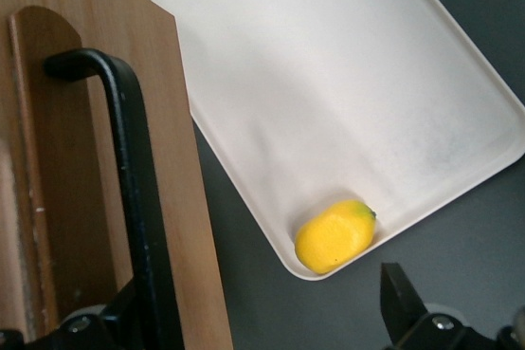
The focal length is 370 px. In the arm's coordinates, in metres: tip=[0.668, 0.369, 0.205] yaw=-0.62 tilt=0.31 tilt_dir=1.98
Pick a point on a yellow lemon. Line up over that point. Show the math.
Yellow lemon: pixel (331, 238)
Going straight down, the gripper lands at: (337, 206)
Error right in the image ≈ -0.004 m
Error up in the image ≈ -0.027 m
Image right, in the arm's axes = (cos(yaw), sin(yaw)) = (cos(-0.62), sin(-0.62)) = (0.814, -0.581)
Image up, in the arm's axes = (-sin(yaw), cos(yaw)) = (0.581, 0.814)
Move = error right * image right + error up * image up = -0.004 * (0.814, -0.581) + (-0.027) * (0.581, 0.814) = (-0.019, -0.020) m
Target = tip + move = (0.668, 0.369) + (-0.019, -0.020) = (0.649, 0.349) m
Distance to move = sqrt((-0.019)^2 + (-0.020)^2) = 0.028 m
Lined up before moving (within 0.02 m)? 0.028 >= 0.02, so no
